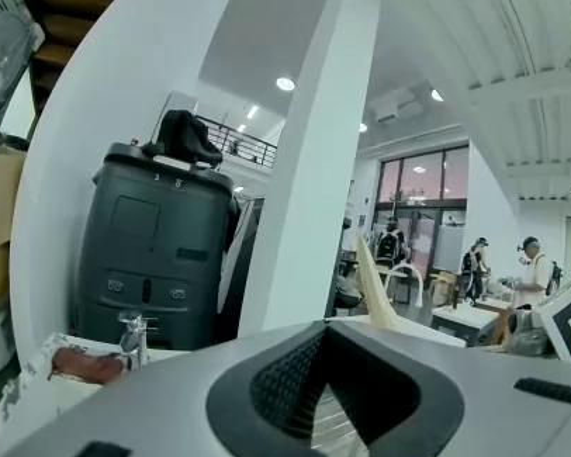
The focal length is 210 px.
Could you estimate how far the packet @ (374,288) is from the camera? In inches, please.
7.1 in, roughly.
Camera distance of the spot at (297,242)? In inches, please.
The camera is 24.3 in from the spot at (297,242).
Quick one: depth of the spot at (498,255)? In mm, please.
Its depth is about 3358 mm.
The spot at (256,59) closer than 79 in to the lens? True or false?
false
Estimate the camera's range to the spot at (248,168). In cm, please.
Approximately 559.4 cm.
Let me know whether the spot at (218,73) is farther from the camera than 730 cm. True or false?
false
